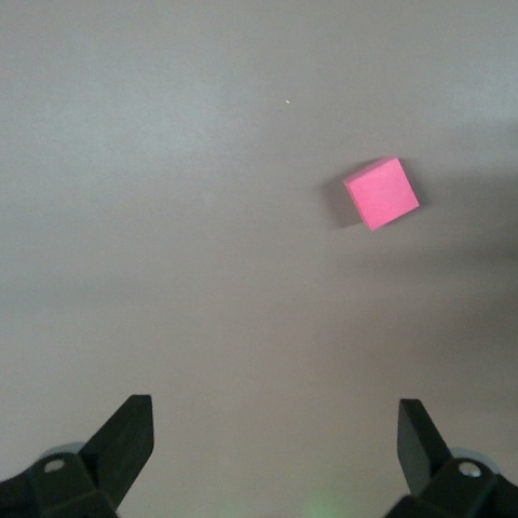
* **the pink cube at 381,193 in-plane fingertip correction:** 3.8 inches to the right; 4.4 inches up
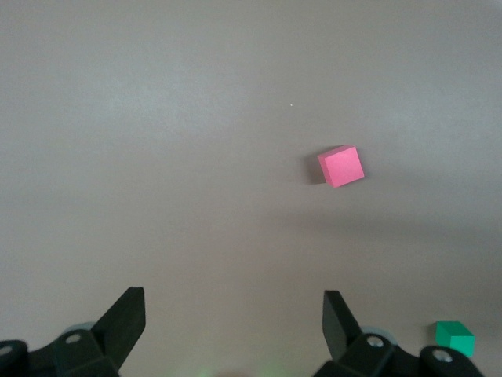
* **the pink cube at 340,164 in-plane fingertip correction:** 6.6 inches to the right; 3.0 inches up
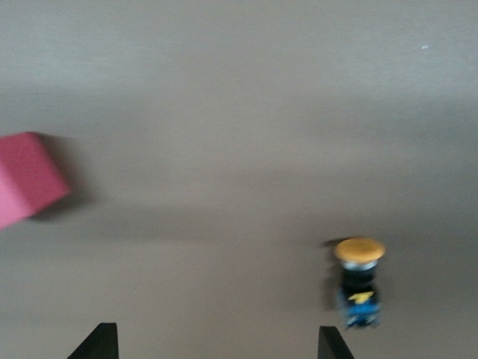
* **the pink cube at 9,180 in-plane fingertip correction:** 6.1 inches to the left; 3.2 inches up
